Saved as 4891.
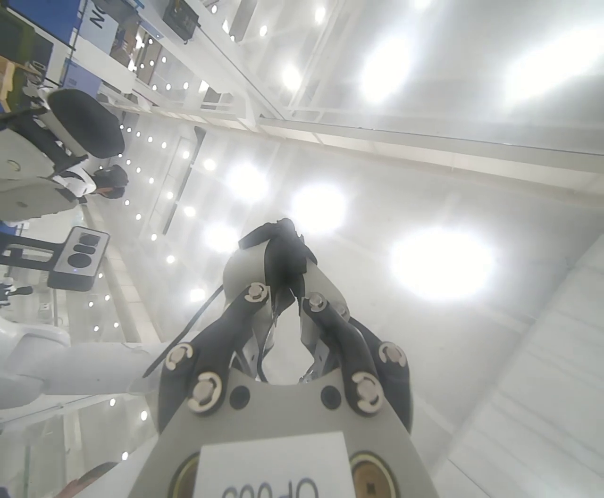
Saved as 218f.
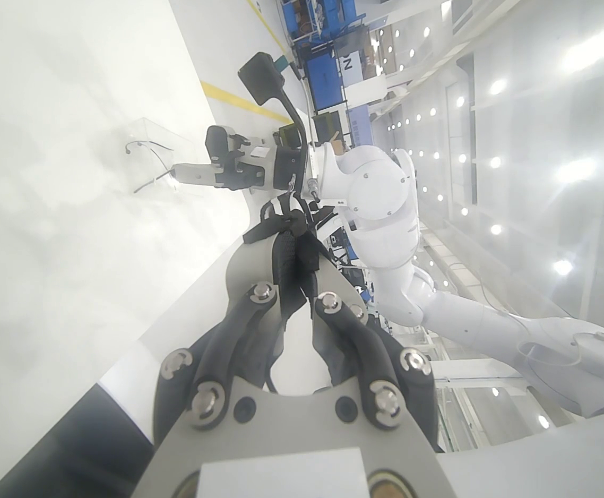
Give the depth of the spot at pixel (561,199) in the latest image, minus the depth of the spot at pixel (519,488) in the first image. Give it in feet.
3.6
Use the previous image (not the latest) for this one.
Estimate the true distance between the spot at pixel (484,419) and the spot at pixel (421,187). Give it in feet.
13.4
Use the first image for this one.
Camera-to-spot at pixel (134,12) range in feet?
12.8
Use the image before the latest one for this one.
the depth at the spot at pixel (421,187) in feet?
12.6
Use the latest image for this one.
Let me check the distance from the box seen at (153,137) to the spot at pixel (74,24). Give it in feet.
0.4
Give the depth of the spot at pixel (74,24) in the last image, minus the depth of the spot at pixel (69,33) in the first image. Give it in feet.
-10.9
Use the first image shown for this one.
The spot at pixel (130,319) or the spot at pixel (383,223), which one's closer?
spot at pixel (383,223)
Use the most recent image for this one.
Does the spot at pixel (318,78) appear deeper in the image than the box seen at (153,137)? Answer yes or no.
yes
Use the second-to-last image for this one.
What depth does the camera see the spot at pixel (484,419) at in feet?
11.5
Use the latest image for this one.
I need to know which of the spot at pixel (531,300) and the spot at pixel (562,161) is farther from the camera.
spot at pixel (531,300)
